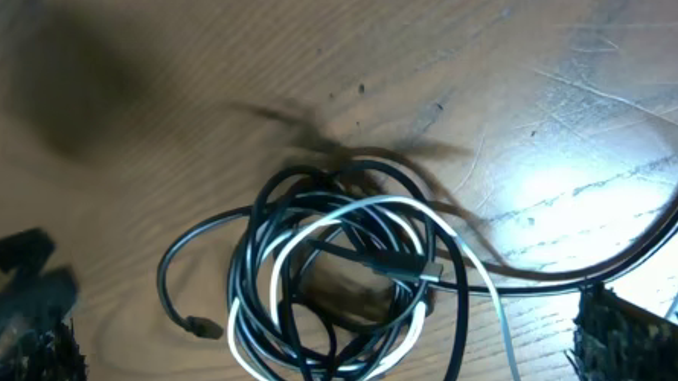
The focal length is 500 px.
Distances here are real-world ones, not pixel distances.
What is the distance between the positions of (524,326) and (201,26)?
0.225m

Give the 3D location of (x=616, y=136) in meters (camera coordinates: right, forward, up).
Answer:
(0.108, 0.198, 0.021)

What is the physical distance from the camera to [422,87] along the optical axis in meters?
0.222

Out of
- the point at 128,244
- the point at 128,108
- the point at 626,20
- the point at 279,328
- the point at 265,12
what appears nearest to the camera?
the point at 626,20

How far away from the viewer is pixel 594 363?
0.271 feet

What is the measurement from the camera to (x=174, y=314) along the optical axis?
0.353 metres

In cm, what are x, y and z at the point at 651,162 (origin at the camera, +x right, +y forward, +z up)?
(12.0, 19.6, 1.1)

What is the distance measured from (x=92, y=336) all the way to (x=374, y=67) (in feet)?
1.205

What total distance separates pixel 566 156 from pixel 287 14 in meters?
0.140

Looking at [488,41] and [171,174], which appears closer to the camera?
[488,41]

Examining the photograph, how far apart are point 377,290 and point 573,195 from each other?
11.3 cm

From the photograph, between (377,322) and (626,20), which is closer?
(626,20)

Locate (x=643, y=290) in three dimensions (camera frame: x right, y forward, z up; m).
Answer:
(0.129, 0.217, -0.042)

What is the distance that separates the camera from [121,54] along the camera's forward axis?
0.289 metres

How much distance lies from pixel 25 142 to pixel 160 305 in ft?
0.538

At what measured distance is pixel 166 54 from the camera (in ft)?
0.900

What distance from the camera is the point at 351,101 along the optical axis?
0.239 metres

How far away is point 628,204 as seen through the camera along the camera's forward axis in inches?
8.11

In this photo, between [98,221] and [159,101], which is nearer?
[159,101]

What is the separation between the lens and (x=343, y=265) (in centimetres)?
27.9

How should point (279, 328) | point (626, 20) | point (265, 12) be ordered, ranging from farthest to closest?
point (279, 328) > point (265, 12) > point (626, 20)

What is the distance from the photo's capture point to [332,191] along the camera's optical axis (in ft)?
0.802

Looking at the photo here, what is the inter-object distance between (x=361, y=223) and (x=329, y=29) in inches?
3.65
